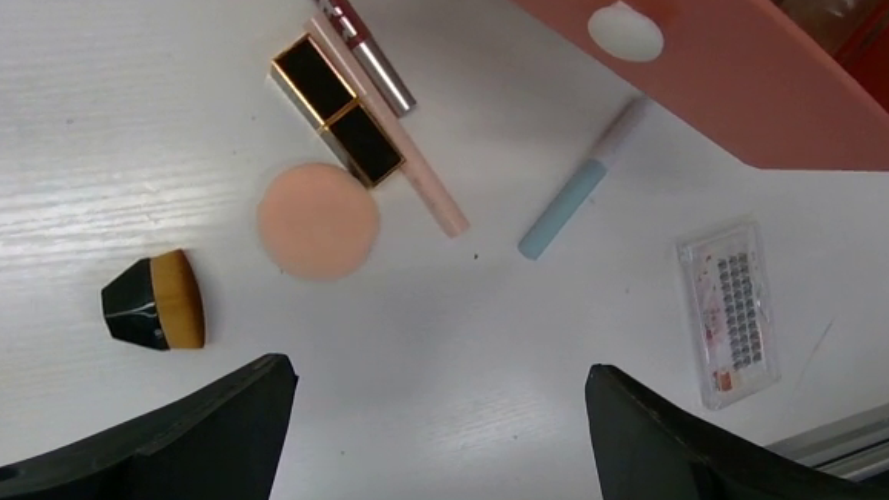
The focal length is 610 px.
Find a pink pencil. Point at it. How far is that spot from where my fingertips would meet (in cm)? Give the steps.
Where the fingertips would meet: at (435, 372), depth ≈ 14.9 cm
Pink pencil: at (418, 169), depth ≈ 31.6 cm
Ahead = object depth - fingertip depth = 31.6 - 14.9 = 16.7 cm
Right of the fingertips ≈ -1.6 cm
Down from the fingertips ≈ -8.7 cm
Straight-line distance = √(ahead² + right² + down²) = √(16.7² + (-1.6)² + (-8.7)²) = 18.9 cm
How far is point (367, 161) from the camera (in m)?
0.294
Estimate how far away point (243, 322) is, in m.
0.300
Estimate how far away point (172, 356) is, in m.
0.290
